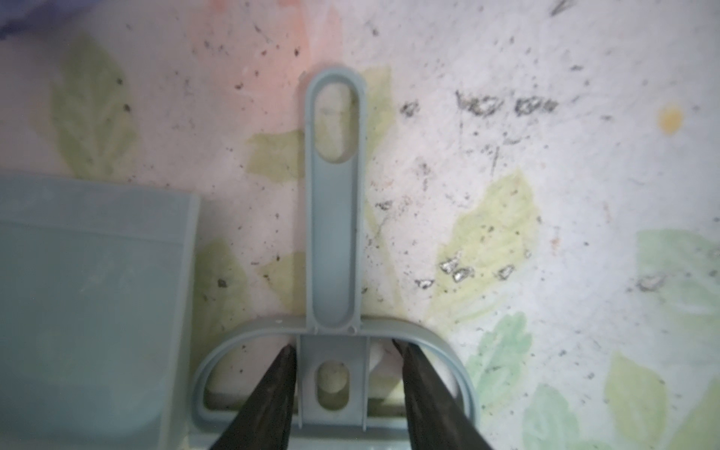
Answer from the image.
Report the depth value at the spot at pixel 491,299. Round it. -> I'd estimate 0.09 m.
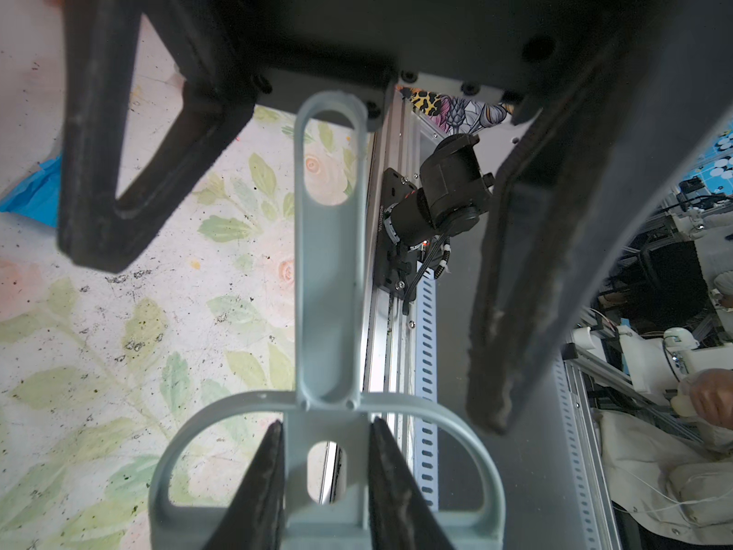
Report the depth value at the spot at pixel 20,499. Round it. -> I'd estimate 0.16 m.
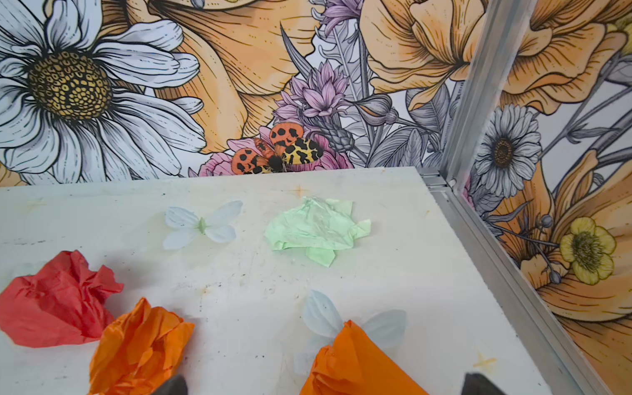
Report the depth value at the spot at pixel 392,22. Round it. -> I'd estimate 0.39 m.
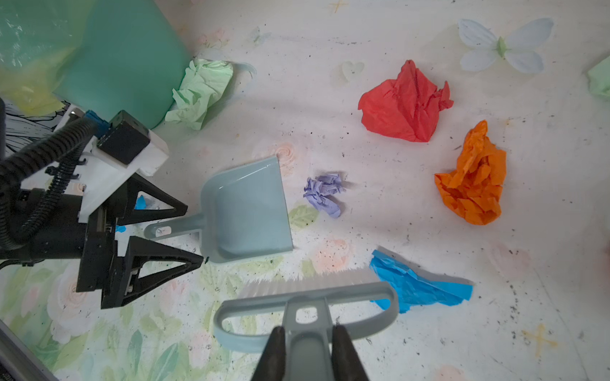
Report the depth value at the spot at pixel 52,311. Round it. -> I'd estimate 0.37 m.
